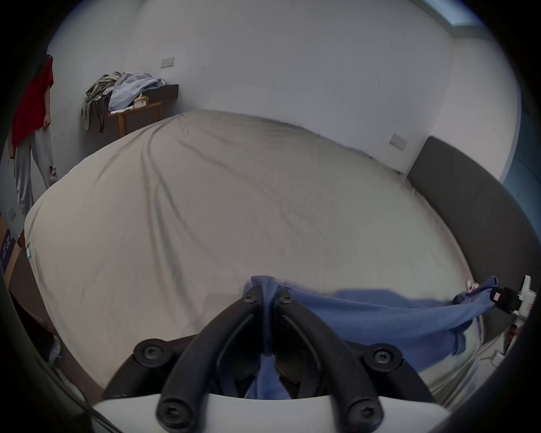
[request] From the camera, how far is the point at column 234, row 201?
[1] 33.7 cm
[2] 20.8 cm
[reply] [1] 33.7 cm
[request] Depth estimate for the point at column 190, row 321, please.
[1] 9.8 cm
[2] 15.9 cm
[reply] [2] 15.9 cm
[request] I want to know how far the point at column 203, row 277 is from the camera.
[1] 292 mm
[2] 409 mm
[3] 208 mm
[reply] [3] 208 mm
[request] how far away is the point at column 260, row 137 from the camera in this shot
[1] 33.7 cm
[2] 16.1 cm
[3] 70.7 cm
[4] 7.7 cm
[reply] [3] 70.7 cm
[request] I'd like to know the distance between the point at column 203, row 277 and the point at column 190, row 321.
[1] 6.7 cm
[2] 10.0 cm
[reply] [1] 6.7 cm
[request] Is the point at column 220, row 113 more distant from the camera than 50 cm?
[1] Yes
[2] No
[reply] [1] Yes
